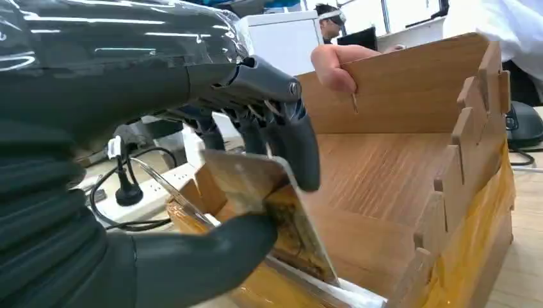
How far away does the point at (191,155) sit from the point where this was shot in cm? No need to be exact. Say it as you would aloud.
forty-four centimetres
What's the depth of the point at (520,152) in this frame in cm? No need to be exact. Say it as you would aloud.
twenty-seven centimetres
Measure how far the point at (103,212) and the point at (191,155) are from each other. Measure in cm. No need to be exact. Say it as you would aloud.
fifteen centimetres
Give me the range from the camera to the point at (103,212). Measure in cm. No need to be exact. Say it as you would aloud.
thirty-eight centimetres
